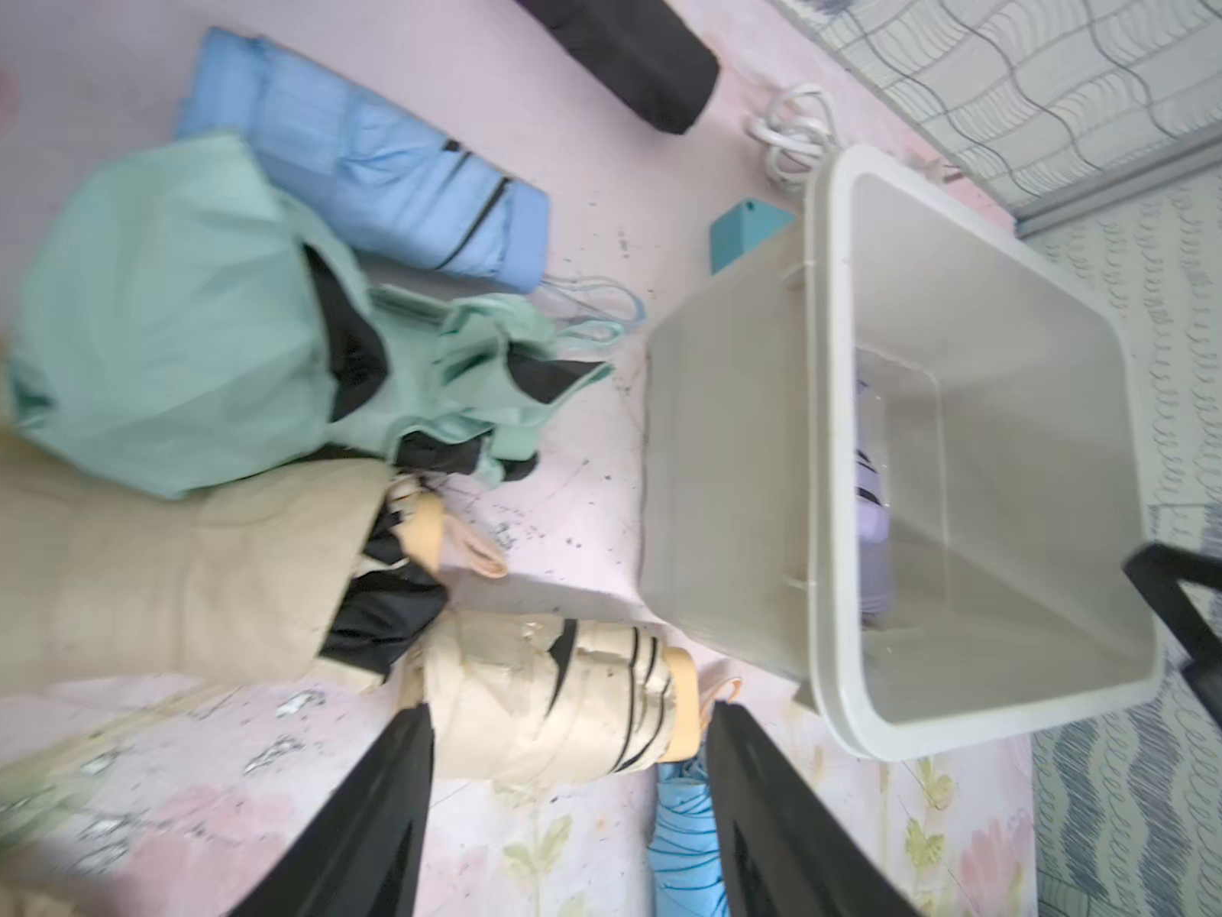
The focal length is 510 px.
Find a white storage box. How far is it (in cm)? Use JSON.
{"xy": [899, 294], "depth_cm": 29.0}
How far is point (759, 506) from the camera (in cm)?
20.7
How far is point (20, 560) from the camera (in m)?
0.143
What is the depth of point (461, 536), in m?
0.229
